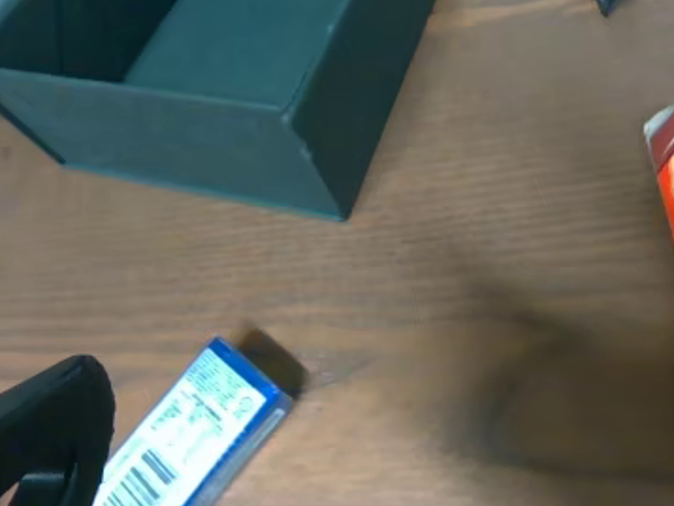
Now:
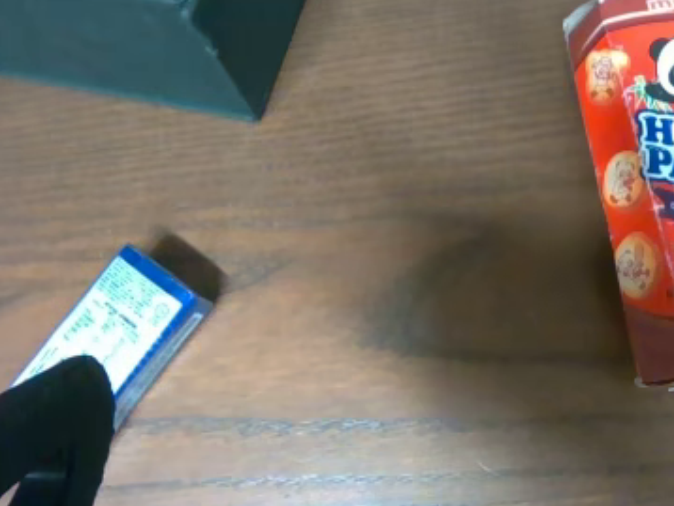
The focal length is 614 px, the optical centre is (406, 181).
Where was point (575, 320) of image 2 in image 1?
[671, 435]
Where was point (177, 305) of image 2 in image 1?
[261, 399]
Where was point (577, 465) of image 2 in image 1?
out of view
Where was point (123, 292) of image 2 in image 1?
[210, 384]
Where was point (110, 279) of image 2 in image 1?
[198, 370]
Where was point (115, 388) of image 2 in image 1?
[196, 482]
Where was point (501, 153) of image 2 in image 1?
[585, 255]
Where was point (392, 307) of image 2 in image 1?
[474, 412]
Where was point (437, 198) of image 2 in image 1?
[520, 300]
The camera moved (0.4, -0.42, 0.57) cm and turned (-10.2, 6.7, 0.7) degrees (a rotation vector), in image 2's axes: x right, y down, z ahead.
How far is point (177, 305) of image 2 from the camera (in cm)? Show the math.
In image 1: (261, 399)
Lens distortion: small
With the camera's turn undone = (261, 399) rotated by (10.2, -6.7, -0.7) degrees = (193, 289)
Parallax in x = 193 - 177 = 16 px
Pixels from centre = 193 - 406 = -213 px
Depth = (focal length * move right - pixels from centre * move ahead) / parallax = (614 * 0.4 - (-213) * 0.57) / 16 = (245.6 - (-121.41)) / 16 = 367.01 / 16 = 22.9 cm
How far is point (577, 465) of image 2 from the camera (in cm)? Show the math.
In image 1: out of view, so can't triangulate
Depth ~ 21.2 cm
